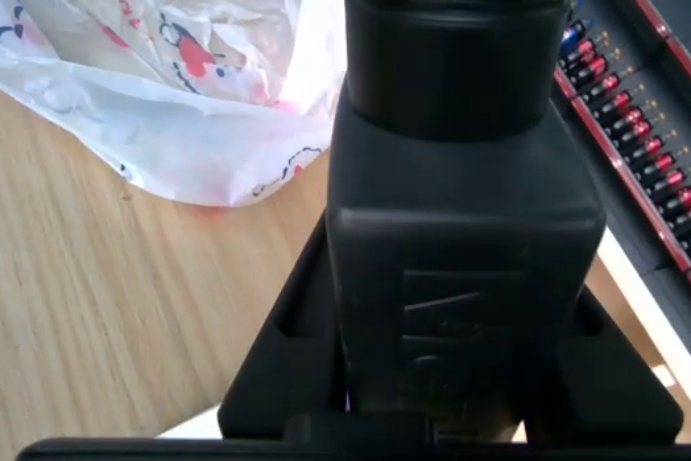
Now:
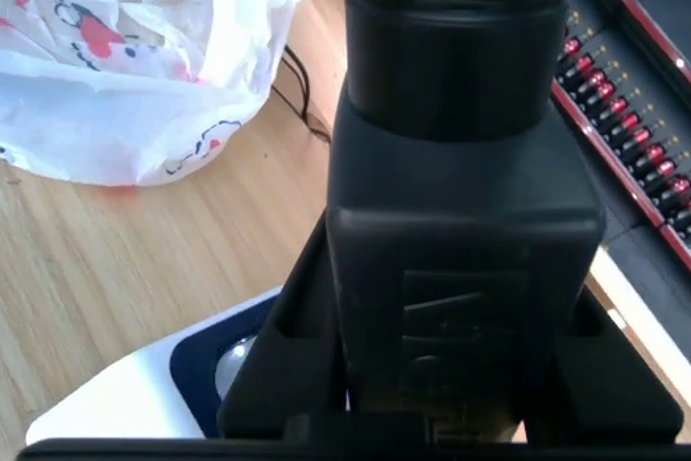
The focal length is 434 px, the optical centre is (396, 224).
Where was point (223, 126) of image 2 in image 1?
[306, 152]
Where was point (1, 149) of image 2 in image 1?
[122, 167]
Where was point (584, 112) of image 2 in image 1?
[617, 149]
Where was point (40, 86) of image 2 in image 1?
[160, 110]
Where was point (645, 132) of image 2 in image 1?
[678, 174]
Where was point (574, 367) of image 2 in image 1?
on the gripper
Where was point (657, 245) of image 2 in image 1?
[682, 288]
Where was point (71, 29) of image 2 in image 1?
[172, 49]
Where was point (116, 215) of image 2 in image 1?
[207, 234]
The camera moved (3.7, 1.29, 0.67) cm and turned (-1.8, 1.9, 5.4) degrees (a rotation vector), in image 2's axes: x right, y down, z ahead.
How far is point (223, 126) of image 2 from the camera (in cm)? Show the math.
Same point in image 1: (306, 152)
Lens distortion: small
With the camera's turn undone = (306, 152) rotated by (1.8, -1.9, -5.4) degrees = (283, 147)
Parallax in x = 283 - 223 = 60 px
Pixels from centre = 283 - 396 = -113 px
Depth = (focal length * move right - pixels from centre * move ahead) / parallax = (434 * 3.7 - (-113) * 0.67) / 60 = (1605.8 - (-75.71)) / 60 = 1681.51 / 60 = 28.0 cm
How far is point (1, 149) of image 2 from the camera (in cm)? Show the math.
Same point in image 1: (122, 167)
Lens distortion: small
With the camera's turn undone = (122, 167) rotated by (1.8, -1.9, -5.4) degrees = (95, 179)
Parallax in x = 95 - 1 = 94 px
Pixels from centre = 95 - 396 = -301 px
Depth = (focal length * move right - pixels from centre * move ahead) / parallax = (434 * 3.7 - (-301) * 0.67) / 94 = (1605.8 - (-201.67)) / 94 = 1807.47 / 94 = 19.2 cm
